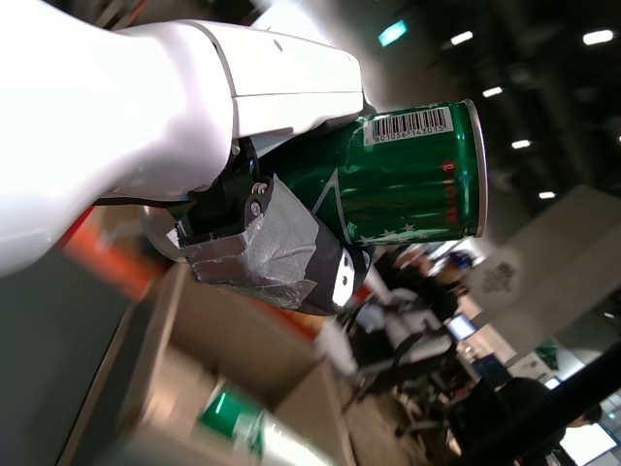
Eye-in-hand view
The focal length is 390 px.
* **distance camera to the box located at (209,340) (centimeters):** 42
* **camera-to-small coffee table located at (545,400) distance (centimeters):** Not in the image
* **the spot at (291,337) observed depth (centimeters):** 45
